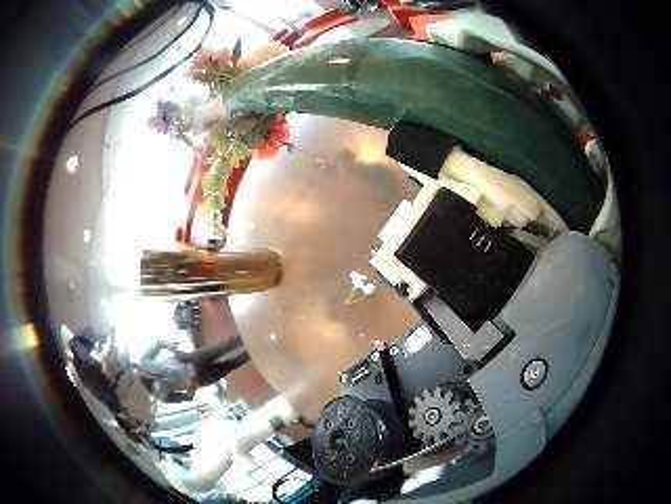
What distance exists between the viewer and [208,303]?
2929mm

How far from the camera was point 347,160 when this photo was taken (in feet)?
0.864

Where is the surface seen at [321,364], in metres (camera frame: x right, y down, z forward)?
(-0.018, 0.237, 0.279)

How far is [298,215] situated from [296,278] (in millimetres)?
131

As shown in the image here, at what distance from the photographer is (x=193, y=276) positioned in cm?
20.4

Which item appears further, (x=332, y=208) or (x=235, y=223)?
(x=235, y=223)

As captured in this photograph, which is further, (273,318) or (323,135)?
(273,318)

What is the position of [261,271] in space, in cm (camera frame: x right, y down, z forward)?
(-14.3, 4.9, 30.9)

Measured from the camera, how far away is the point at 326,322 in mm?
277

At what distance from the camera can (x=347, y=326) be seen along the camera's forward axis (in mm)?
253

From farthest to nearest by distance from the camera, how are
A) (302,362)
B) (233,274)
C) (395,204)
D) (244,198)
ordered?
1. (244,198)
2. (302,362)
3. (233,274)
4. (395,204)

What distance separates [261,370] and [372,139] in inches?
26.81

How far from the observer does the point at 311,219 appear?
0.305 m

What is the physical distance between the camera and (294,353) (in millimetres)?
322

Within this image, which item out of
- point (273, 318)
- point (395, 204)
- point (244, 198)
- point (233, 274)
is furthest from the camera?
point (244, 198)

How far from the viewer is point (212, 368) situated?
1.042 meters

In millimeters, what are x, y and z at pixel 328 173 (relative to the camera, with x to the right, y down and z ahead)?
(-5, -144, 286)

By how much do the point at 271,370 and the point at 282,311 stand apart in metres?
0.224

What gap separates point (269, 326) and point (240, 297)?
0.168 m

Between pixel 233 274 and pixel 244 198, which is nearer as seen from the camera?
pixel 233 274

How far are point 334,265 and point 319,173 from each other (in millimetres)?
183

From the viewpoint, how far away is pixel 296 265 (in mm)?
322

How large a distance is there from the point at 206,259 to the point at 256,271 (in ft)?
0.335
